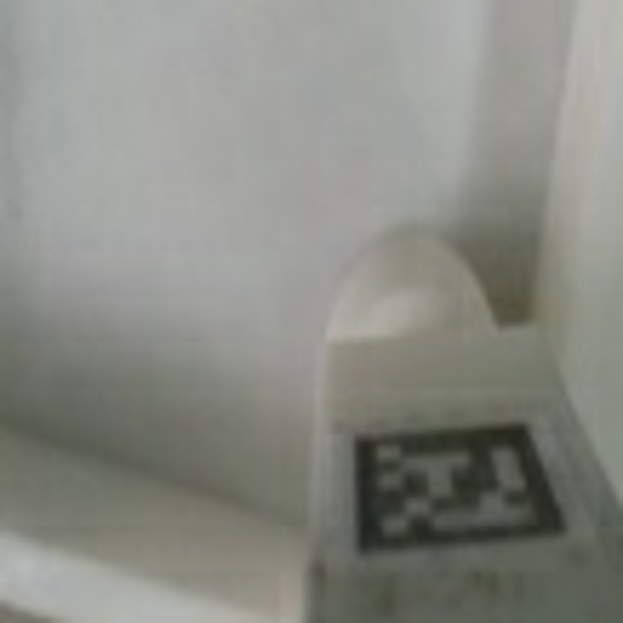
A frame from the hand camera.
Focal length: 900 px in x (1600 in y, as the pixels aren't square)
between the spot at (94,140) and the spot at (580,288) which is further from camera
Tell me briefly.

Probably the spot at (94,140).

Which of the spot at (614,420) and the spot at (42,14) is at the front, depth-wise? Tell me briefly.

the spot at (614,420)

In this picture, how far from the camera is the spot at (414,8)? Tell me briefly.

Somewhere near 14.9 cm.

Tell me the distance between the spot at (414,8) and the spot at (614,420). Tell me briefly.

Just about 5.0 cm.

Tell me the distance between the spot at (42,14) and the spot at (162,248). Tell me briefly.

Straight line: 2.8 cm.

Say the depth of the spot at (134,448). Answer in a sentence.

It's roughly 16.1 cm from the lens.

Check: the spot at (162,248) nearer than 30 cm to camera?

Yes

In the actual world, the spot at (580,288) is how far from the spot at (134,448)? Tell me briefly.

Around 7.8 cm, point to point.

